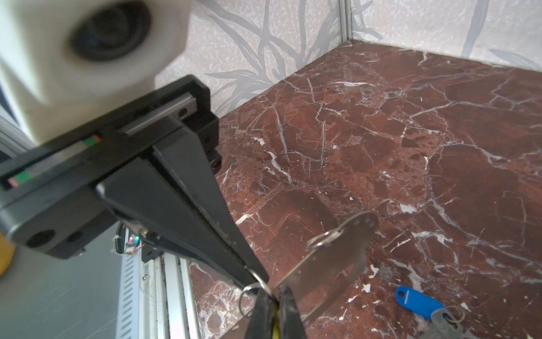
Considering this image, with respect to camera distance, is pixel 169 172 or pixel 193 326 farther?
pixel 193 326

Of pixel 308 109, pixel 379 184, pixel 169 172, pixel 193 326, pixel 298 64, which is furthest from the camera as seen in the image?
pixel 298 64

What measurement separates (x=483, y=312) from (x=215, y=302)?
12.58 inches

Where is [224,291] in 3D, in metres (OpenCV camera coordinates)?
(-0.069, 0.172, 0.314)

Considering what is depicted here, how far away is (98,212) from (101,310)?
405mm

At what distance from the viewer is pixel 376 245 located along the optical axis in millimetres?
286

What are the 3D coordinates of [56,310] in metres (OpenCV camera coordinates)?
(-0.403, 0.249, 0.393)

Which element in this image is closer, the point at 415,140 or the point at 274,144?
the point at 415,140

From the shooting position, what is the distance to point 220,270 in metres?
0.10

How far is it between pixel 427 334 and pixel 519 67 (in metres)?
0.54

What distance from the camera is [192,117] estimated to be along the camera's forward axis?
0.13 metres

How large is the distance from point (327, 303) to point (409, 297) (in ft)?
0.30

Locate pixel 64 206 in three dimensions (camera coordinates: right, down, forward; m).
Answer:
(-0.076, 0.013, 0.078)

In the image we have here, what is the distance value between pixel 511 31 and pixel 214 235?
0.66 metres

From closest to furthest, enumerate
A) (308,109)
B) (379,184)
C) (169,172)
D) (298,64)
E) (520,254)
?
(169,172)
(520,254)
(379,184)
(308,109)
(298,64)

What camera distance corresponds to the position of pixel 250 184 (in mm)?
445

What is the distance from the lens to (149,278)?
0.37 metres

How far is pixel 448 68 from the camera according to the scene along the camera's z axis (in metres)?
0.47

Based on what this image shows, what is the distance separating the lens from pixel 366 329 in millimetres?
233

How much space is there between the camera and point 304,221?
34.5 centimetres

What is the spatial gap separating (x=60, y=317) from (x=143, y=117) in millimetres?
506

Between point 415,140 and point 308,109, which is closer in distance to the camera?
point 415,140

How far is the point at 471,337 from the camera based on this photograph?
203 mm
